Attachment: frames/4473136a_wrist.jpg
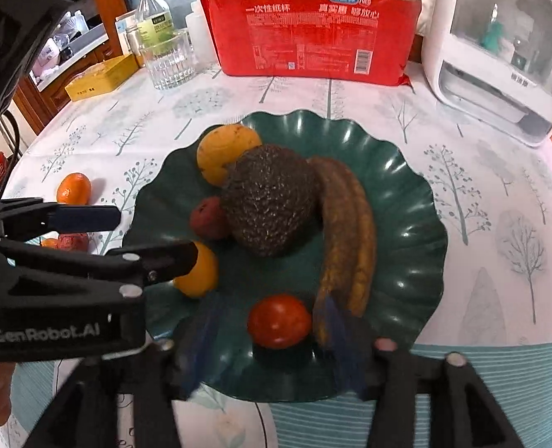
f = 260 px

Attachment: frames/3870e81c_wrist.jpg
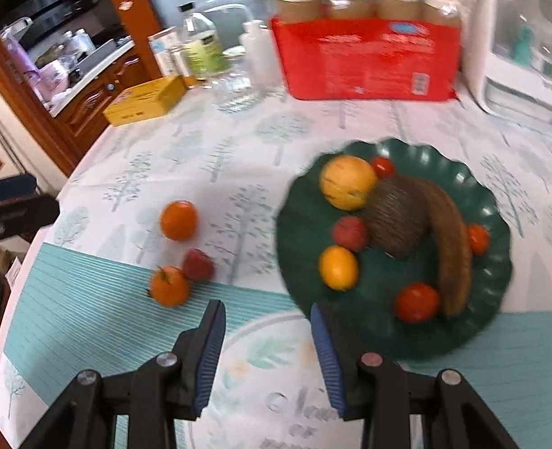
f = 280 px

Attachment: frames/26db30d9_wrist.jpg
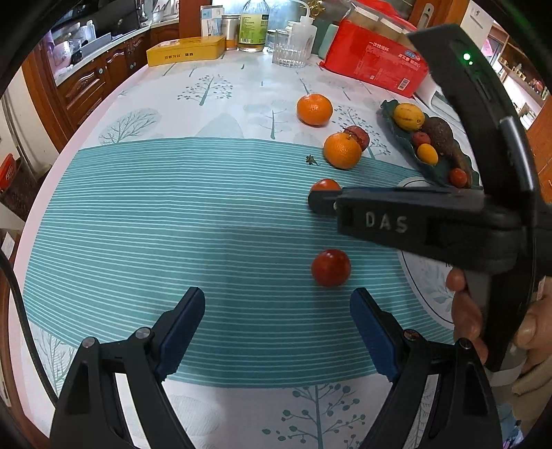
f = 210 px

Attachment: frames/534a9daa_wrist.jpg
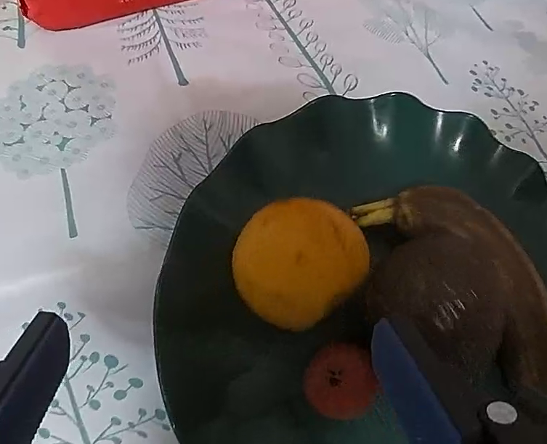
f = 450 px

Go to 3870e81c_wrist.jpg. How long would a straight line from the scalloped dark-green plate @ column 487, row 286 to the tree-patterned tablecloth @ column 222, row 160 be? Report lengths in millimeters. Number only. 351
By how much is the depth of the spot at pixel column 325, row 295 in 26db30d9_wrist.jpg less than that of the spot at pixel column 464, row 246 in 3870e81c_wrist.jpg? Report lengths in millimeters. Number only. 44
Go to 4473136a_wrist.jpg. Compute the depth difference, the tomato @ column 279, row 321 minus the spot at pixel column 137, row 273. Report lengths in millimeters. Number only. 48
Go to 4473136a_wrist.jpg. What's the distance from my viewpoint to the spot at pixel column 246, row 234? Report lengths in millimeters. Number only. 147
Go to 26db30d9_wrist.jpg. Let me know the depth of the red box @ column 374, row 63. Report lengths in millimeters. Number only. 336
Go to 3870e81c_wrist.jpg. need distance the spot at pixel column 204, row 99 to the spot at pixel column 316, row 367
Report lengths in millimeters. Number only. 504
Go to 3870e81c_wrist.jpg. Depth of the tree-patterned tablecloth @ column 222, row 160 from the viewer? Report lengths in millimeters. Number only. 371
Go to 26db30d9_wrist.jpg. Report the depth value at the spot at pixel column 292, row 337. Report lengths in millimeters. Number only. 134
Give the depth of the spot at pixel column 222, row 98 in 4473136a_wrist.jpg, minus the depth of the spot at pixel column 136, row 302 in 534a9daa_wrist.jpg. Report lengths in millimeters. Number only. 108
